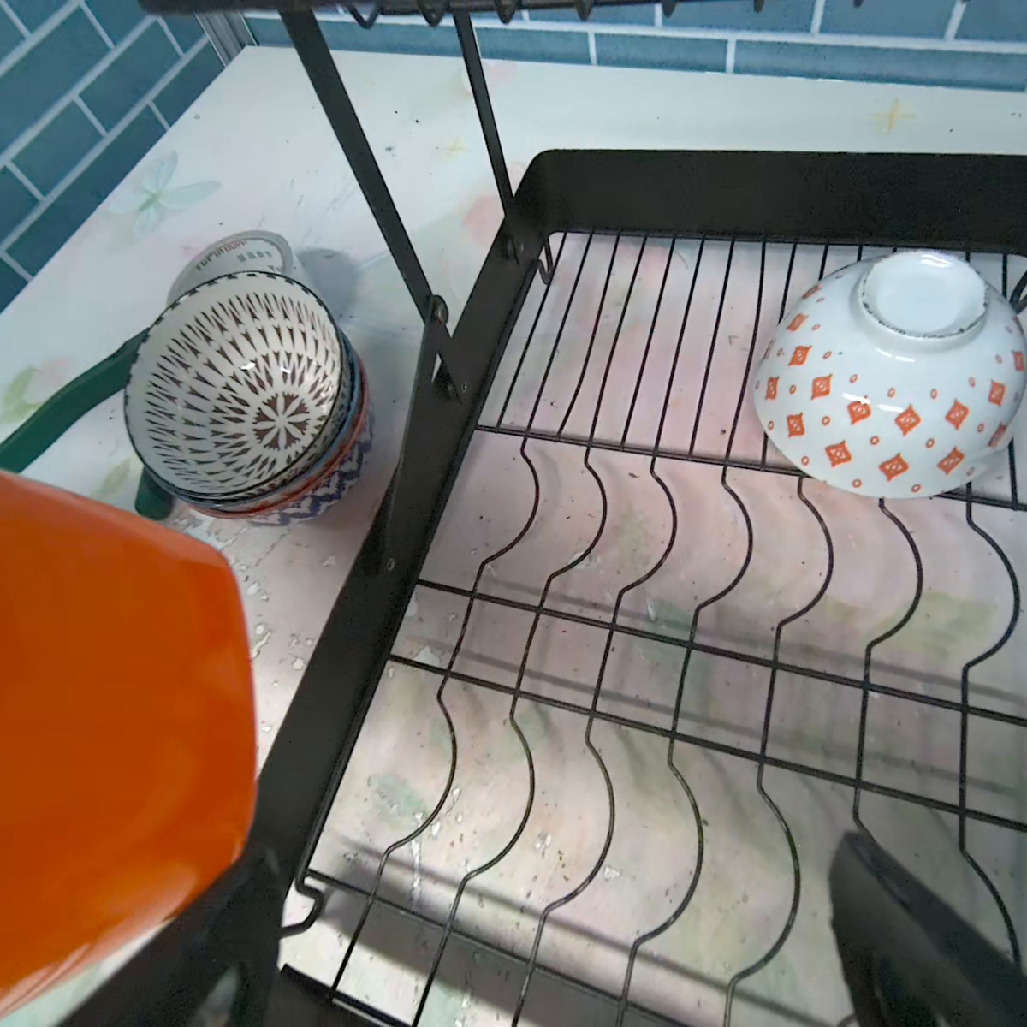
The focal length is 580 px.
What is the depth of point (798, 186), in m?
0.314
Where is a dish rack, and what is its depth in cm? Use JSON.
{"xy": [702, 721], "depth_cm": 26.2}
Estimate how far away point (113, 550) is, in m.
0.119
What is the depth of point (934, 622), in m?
0.262
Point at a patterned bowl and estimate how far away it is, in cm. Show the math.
Pixel: (890, 369)
Endpoints: (808, 290), (982, 465)
Size in the image = sqrt((982 - 808)^2 + (465 - 290)^2) = 247 px
Real size ≈ 10.4 cm
Distance = focal length * real size / size in the image = 580 * 10.4 / 247 = 24.4 cm
